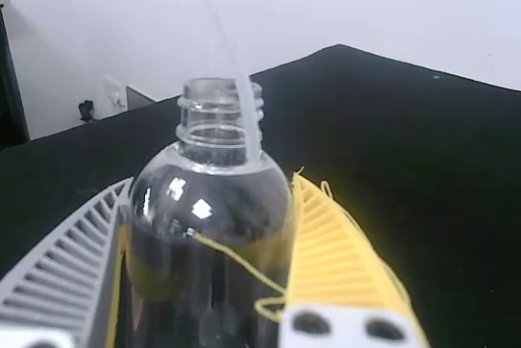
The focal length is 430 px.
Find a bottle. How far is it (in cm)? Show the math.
Location: (193, 297)
Endpoints: (130, 218), (293, 218)
Span in pixels = 293 - 130 = 163 px
Real span ≈ 4.1 cm
Distance = focal length × real span / span in pixels = 430 × 4.1 / 163 = 10.8 cm
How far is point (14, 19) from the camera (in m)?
1.496
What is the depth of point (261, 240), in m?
0.102
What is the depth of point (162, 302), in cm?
10.6
